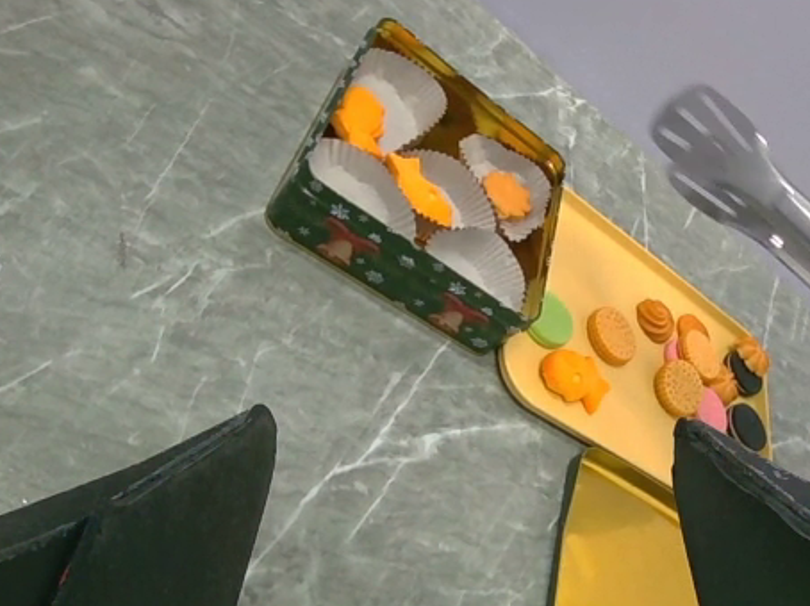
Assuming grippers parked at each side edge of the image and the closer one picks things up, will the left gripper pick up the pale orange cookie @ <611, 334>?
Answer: No.
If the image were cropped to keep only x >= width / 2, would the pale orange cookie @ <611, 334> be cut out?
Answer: No.
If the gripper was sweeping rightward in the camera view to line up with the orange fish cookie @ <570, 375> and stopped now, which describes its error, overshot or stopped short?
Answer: Stopped short.
